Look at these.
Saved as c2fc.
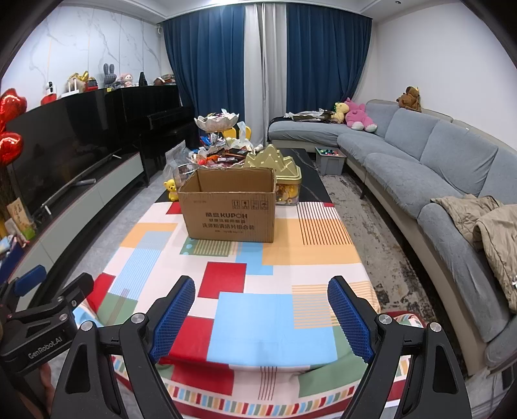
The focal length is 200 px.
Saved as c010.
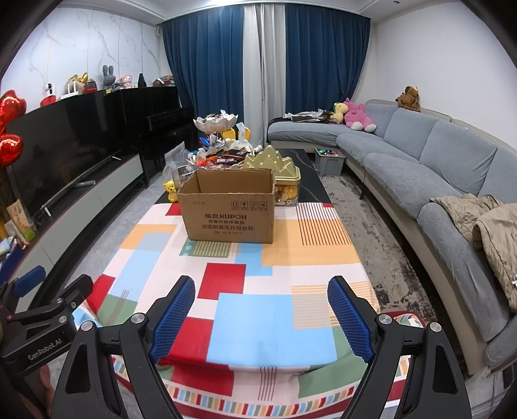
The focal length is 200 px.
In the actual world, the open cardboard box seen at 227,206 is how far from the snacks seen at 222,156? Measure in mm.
about 358 mm
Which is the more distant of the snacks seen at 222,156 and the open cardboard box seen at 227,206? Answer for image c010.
the snacks
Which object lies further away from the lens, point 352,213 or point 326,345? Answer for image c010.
point 352,213
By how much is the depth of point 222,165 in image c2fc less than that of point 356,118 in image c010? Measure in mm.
1284 mm
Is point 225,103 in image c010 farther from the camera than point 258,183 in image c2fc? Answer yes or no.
yes
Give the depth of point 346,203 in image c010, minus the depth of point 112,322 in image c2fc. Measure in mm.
1134 mm
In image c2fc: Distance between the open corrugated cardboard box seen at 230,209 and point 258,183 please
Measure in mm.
about 152 mm
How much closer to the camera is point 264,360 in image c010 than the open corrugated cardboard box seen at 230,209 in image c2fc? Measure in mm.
187 mm
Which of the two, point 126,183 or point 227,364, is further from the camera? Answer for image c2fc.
point 126,183
